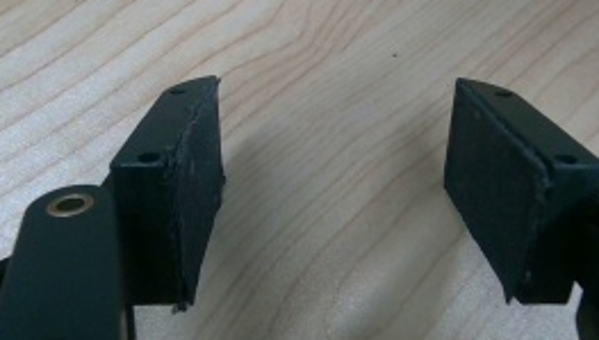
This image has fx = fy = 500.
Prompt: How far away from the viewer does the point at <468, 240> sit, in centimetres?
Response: About 10.6 cm.

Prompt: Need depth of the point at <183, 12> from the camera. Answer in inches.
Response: About 5.0 in.

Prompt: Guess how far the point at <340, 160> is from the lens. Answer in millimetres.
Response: About 112 mm.

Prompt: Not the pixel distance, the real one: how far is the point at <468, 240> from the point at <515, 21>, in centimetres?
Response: About 6.4 cm.

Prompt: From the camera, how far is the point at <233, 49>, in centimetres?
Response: About 12.3 cm.

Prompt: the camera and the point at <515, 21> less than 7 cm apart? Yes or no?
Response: No.

